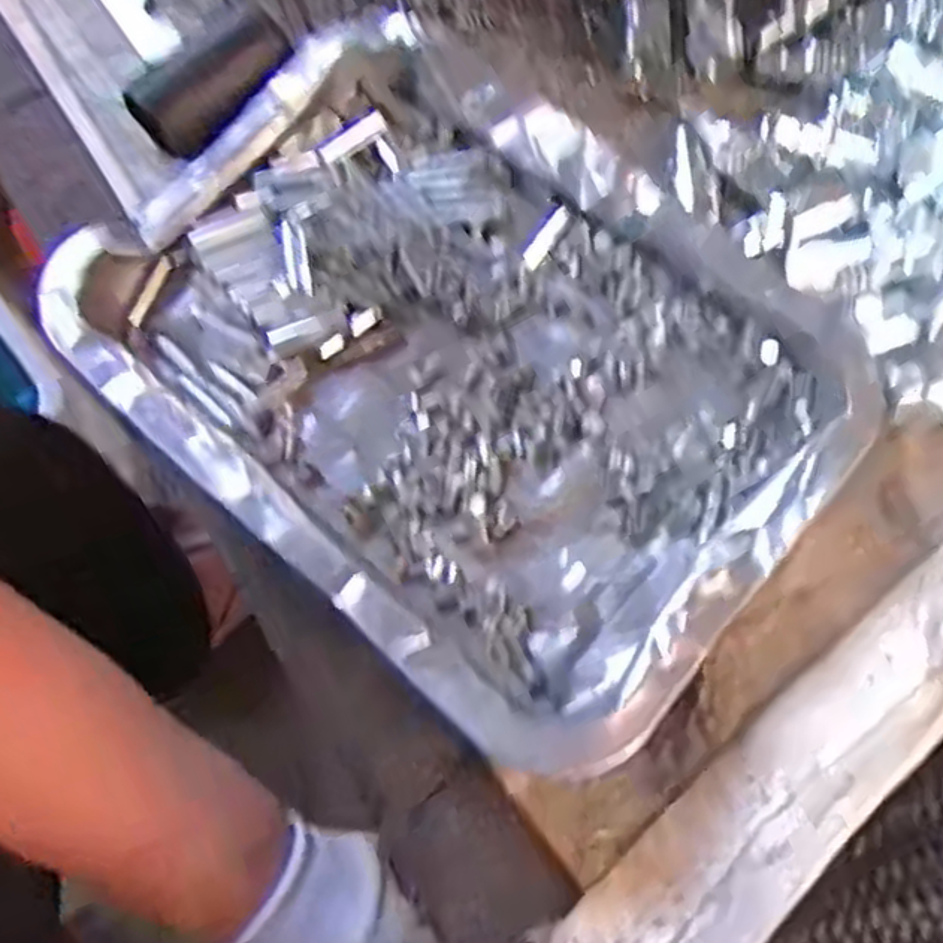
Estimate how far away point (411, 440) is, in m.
0.341
